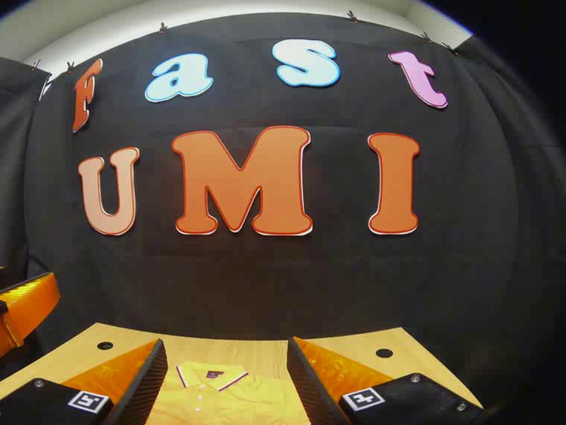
From where the camera is, is the shirt at (220, 418) the more distant one compared to the wooden table at (339, 344)? Format: JSON
Answer: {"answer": false}
Depth estimate for the spot at pixel (300, 159), please. Answer in cm. Format: JSON
Answer: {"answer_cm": 59.4}
Need depth of the spot at pixel (378, 142) from the camera. Answer in cm. Format: JSON
Answer: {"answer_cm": 60.1}
